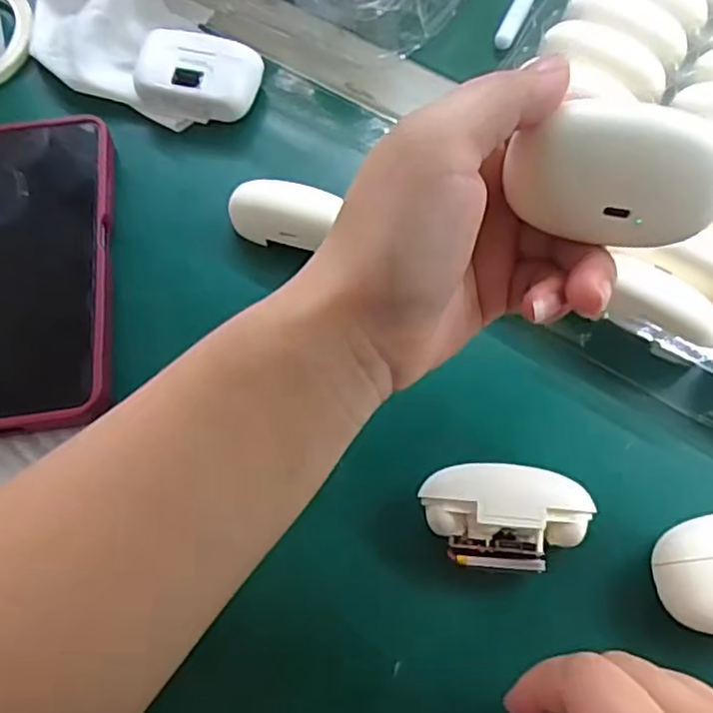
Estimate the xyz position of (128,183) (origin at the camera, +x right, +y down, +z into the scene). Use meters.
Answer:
(-0.119, -0.090, 0.349)

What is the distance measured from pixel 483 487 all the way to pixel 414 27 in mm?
263

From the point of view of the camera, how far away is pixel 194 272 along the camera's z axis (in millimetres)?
325

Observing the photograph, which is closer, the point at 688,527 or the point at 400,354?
the point at 400,354

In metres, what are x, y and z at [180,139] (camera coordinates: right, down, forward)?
(-0.095, -0.117, 0.360)

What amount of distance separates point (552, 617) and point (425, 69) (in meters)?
0.286

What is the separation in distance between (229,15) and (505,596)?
34.5cm

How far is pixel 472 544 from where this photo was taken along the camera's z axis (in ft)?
0.840

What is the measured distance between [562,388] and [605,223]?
10.2 cm

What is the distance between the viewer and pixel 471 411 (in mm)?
290

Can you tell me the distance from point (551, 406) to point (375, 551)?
0.325 ft

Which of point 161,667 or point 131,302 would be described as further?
point 131,302

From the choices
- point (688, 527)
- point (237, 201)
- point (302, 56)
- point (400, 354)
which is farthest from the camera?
point (302, 56)

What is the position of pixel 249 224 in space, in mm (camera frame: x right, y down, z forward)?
(-52, -64, 323)

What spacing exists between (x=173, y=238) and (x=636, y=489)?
0.245m

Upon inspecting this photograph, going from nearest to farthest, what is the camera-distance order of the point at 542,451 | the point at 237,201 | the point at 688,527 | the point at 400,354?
the point at 400,354, the point at 688,527, the point at 542,451, the point at 237,201

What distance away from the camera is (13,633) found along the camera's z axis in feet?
0.650

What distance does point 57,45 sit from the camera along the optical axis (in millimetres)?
361

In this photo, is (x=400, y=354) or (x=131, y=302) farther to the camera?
(x=131, y=302)

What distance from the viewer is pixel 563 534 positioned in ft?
0.846

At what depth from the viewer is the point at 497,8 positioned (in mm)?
390

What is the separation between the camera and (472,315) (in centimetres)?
23.5

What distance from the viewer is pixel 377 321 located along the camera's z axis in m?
0.194
